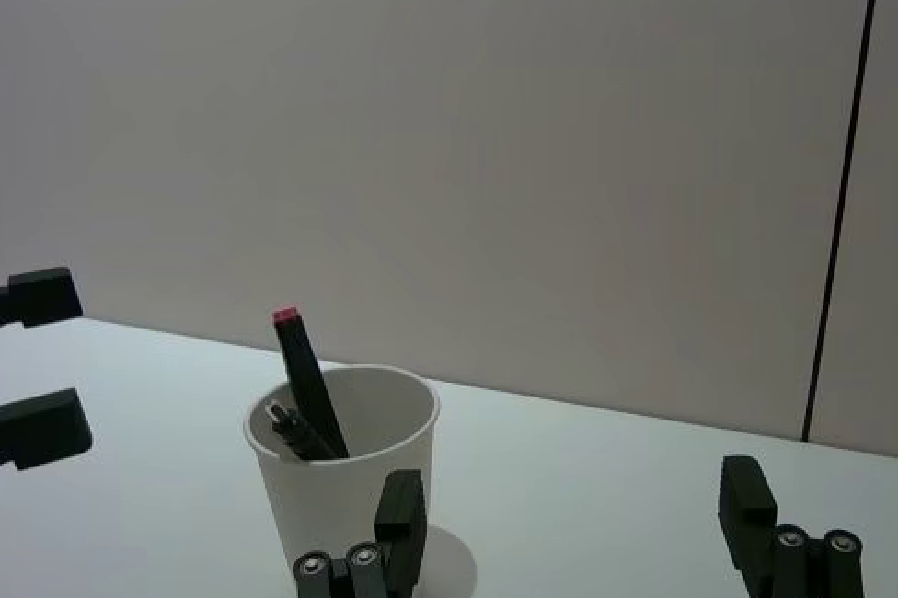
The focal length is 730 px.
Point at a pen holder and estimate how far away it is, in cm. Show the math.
Pixel: (324, 501)
Opposite edges: (265, 485), (433, 429)
Size in pixels = √((433 - 265)² + (485 - 429)²) = 177 px
Real size ≈ 7.6 cm
Depth = focal length × real size / size in pixels = 730 × 7.6 / 177 = 31.3 cm
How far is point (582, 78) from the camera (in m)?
0.498
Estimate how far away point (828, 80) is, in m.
0.453
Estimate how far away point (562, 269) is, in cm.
55.3
